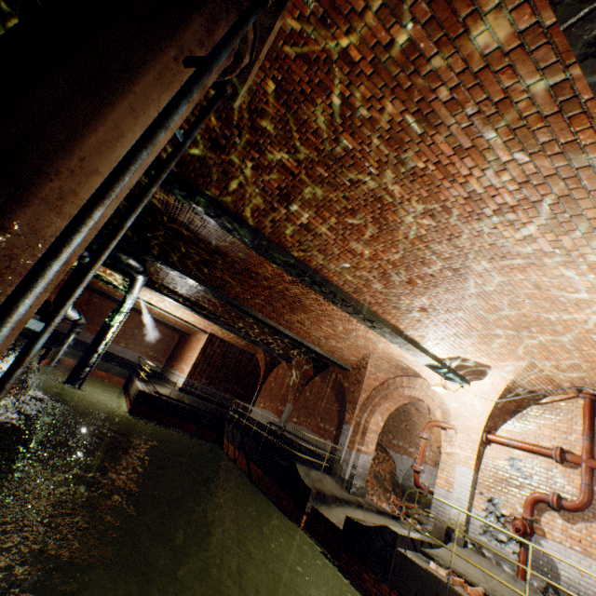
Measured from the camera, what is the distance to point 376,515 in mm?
10383

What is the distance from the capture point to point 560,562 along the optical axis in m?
6.28

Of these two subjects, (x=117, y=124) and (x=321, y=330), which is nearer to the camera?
(x=117, y=124)

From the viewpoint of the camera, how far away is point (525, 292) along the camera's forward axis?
477 centimetres

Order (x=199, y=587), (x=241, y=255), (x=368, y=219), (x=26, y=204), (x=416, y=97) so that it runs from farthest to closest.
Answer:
(x=199, y=587) > (x=241, y=255) > (x=368, y=219) > (x=416, y=97) > (x=26, y=204)

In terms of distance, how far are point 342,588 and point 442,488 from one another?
3739 mm

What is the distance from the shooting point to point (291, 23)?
2715 mm

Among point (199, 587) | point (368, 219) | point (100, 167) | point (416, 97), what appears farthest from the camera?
point (199, 587)

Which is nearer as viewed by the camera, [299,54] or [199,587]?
[299,54]

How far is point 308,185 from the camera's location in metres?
4.47

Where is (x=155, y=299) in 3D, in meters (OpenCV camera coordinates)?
(-8.32, 0.08, 17.47)

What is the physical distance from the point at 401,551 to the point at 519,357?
5088 millimetres

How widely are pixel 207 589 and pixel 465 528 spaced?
897 centimetres

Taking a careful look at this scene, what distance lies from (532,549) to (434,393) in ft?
14.3

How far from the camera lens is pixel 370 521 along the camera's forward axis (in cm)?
915

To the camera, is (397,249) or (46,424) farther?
(46,424)

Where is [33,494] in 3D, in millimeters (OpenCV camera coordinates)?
(-10842, 8060, 12195)

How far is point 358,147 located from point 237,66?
61.5 inches

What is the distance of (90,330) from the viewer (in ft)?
80.3

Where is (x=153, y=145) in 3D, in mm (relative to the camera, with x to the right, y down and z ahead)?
(-915, -962, 1883)

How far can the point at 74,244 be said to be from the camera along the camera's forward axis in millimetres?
1605

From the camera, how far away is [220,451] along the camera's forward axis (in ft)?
52.4

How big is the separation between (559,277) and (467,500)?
694cm
